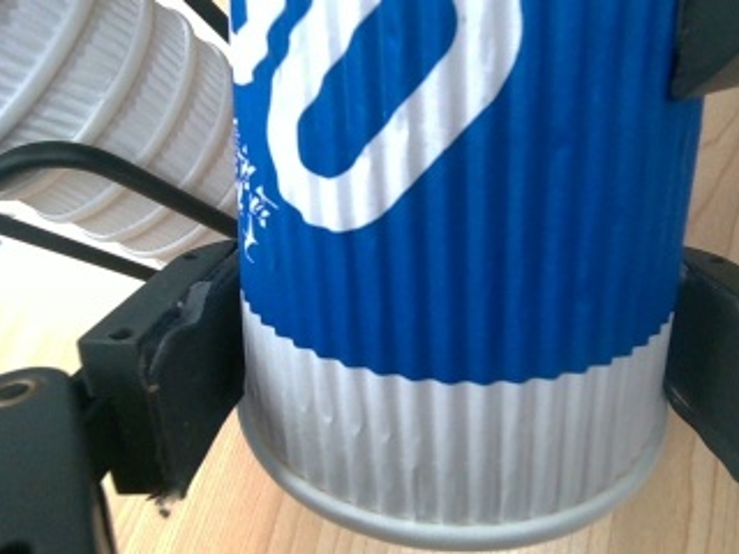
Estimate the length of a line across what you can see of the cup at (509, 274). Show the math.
True size ≈ 5.8 cm
Opposite edges: (241, 274), (680, 274)
Size in pixels = 680 − 241 = 439 px
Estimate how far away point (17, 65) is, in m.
0.113
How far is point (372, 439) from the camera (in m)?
0.061
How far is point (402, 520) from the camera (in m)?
0.064
